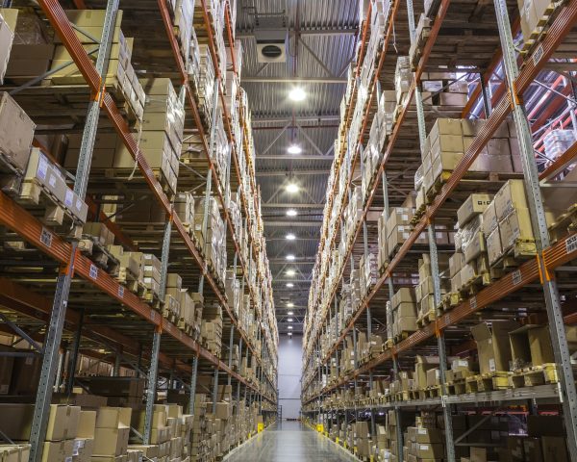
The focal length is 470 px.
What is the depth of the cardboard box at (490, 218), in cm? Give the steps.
Edges: (494, 197), (485, 236)
True size ≈ 34.5 cm
Size in pixels = √((494 - 485)² + (236 - 197)²) = 40 px
Depth = focal length · true size / size in pixels = 470 · 34.5 / 40 = 405.4 cm
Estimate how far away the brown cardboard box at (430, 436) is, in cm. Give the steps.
Edges: (415, 435), (442, 436)
True size ≈ 33.1 cm
Size in pixels = √((442 - 415)² + (436 - 435)²) = 27 px
Depth = focal length · true size / size in pixels = 470 · 33.1 / 27 = 576.2 cm
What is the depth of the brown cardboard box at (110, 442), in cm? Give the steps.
Edges: (93, 442), (127, 442)
True size ≈ 29.4 cm
Size in pixels = 127 - 93 = 34 px
Depth = focal length · true size / size in pixels = 470 · 29.4 / 34 = 406.4 cm
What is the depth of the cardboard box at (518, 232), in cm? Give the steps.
Edges: (514, 210), (521, 242)
True size ≈ 24.6 cm
Size in pixels = √((521 - 514)² + (242 - 210)²) = 33 px
Depth = focal length · true size / size in pixels = 470 · 24.6 / 33 = 350.4 cm
